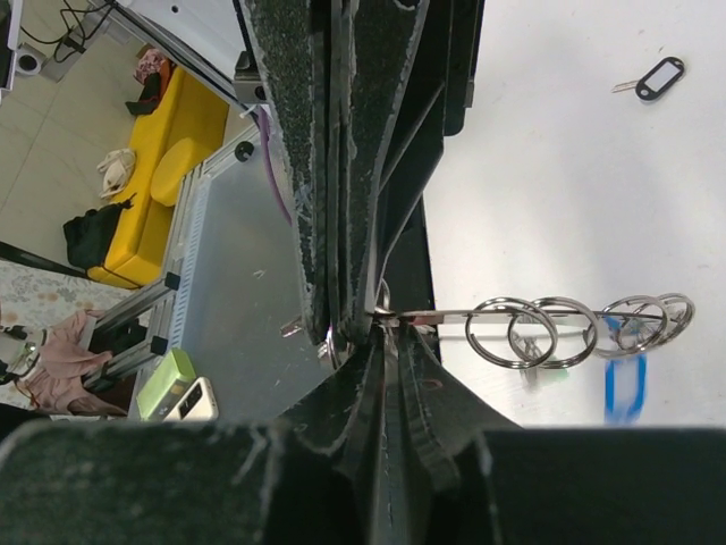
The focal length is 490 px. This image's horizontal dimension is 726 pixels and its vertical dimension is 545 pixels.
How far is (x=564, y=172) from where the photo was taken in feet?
1.490

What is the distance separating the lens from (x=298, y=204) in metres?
0.114

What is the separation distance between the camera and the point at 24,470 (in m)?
0.033

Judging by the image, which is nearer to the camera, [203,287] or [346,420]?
[346,420]

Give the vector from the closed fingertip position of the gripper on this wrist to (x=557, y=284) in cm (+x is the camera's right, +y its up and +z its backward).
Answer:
(15.9, 0.9, -26.2)

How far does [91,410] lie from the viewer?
976mm

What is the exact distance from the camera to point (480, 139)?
1.789 feet

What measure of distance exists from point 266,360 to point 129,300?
1.541 ft

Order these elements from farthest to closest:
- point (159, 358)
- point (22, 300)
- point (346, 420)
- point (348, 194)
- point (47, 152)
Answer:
point (47, 152) → point (22, 300) → point (159, 358) → point (348, 194) → point (346, 420)

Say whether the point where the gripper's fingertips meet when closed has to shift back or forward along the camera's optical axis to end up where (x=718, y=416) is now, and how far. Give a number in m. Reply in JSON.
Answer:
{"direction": "forward", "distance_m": 0.149}

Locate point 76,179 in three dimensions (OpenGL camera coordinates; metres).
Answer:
(-1.525, 0.494, -2.709)

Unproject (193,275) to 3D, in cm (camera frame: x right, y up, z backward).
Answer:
(-28.9, -0.5, -86.0)

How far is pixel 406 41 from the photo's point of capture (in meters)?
0.106

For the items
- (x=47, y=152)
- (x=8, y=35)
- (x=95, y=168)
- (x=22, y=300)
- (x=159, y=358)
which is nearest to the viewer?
(x=8, y=35)

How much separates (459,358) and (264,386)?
276 millimetres

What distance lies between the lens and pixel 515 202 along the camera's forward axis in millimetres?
476

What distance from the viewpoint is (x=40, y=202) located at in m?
2.520

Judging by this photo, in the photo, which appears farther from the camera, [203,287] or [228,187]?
[228,187]

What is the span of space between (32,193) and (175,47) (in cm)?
218.7

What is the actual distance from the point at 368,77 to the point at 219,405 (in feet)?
2.038

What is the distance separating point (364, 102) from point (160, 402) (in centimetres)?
70.6

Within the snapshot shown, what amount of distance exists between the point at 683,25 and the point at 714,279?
0.259 meters

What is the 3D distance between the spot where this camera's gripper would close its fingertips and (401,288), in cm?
38.0

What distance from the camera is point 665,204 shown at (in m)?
0.378

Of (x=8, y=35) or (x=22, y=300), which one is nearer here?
(x=8, y=35)

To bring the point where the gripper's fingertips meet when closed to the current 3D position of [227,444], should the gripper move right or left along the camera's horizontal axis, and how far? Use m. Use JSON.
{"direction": "left", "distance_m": 0.018}

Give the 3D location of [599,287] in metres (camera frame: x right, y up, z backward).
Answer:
(0.193, -0.012, -0.385)
